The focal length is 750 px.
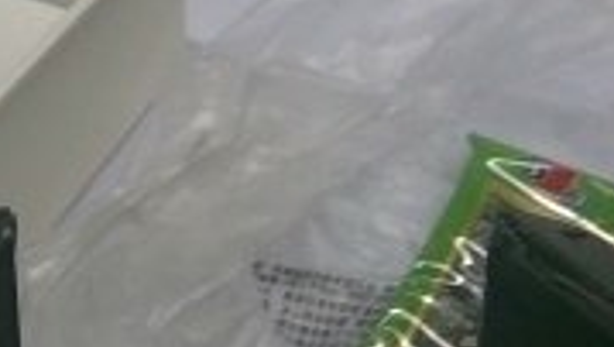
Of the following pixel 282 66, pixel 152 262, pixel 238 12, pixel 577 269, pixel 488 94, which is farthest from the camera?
pixel 238 12

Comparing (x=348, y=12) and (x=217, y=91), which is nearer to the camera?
(x=217, y=91)

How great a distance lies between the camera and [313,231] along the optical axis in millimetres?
260

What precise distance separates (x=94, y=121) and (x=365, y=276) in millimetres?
110

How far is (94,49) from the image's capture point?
24.3 cm

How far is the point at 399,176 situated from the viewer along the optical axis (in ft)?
0.905

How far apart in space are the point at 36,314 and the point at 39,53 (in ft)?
0.266

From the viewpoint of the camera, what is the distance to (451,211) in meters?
0.241

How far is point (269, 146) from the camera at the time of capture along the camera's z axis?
0.215 metres

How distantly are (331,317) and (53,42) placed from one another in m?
0.123

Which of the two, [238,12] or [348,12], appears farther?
[238,12]

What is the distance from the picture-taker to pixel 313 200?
10.19 inches

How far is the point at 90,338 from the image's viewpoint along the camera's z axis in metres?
0.185

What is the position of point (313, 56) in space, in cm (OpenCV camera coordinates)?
(0.1, -3.9, 26.0)

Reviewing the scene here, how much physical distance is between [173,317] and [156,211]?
0.098 ft

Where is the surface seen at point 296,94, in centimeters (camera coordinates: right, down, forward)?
(-0.4, -2.3, 22.3)

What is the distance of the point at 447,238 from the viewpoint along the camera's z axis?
0.772ft

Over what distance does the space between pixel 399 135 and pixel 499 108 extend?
0.125 ft

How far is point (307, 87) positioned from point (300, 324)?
0.076 meters

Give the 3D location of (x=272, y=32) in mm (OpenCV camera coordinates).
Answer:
(-12, -46, 251)

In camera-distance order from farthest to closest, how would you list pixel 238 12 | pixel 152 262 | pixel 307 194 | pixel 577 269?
pixel 238 12, pixel 307 194, pixel 152 262, pixel 577 269

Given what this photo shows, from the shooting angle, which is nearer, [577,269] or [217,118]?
[577,269]

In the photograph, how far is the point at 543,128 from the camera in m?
0.291
